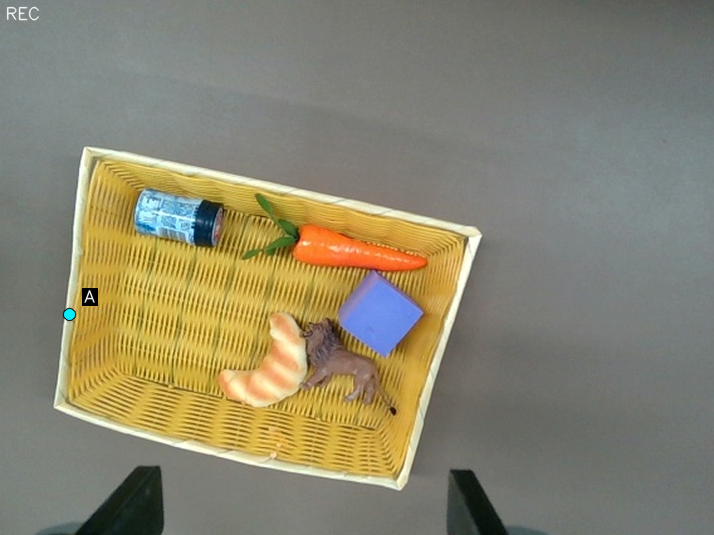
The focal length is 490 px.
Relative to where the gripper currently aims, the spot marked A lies 0.27 m to the left and 0.01 m up.
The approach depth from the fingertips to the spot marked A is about 0.34 m.
